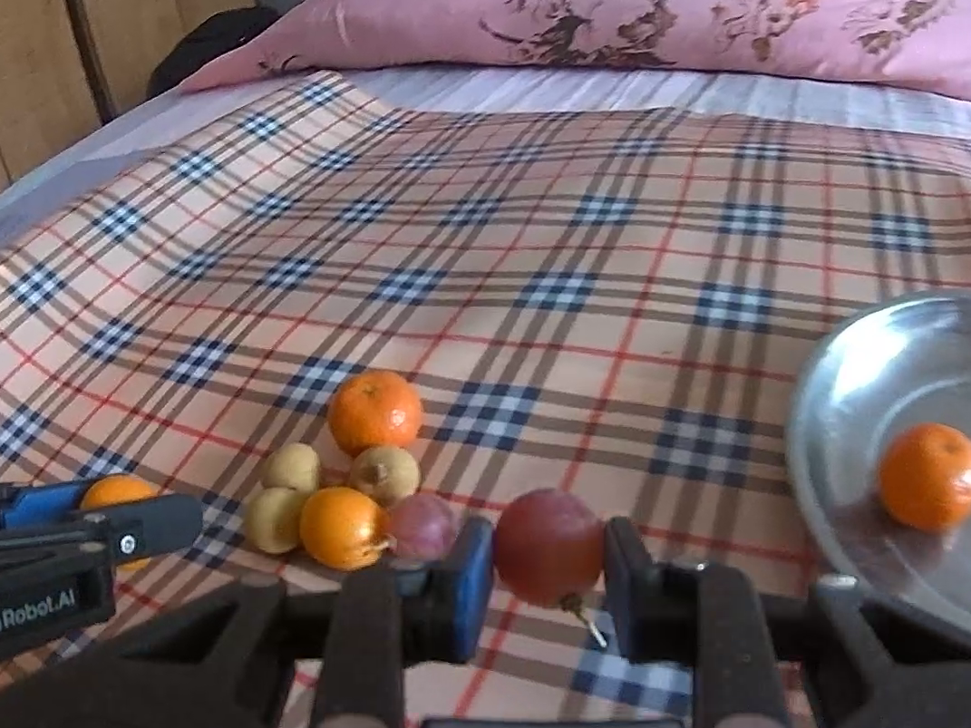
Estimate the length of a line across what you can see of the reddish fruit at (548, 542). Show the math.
True size ≈ 2.5 cm
Opposite edges: (547, 607), (550, 488)
Apparent size = √((550 − 547)² + (607 − 488)²) = 119 px
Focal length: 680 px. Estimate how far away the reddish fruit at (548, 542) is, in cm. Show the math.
Depth = focal length × true size ÷ apparent size = 680 × 2.5 ÷ 119 = 14.3 cm
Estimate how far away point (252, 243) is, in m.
0.492
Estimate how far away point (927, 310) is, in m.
0.291
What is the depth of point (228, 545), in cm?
26.9
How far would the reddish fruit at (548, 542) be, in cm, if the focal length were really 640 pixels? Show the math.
Depth = focal length × true size ÷ apparent size = 640 × 2.5 ÷ 119 = 13.4 cm
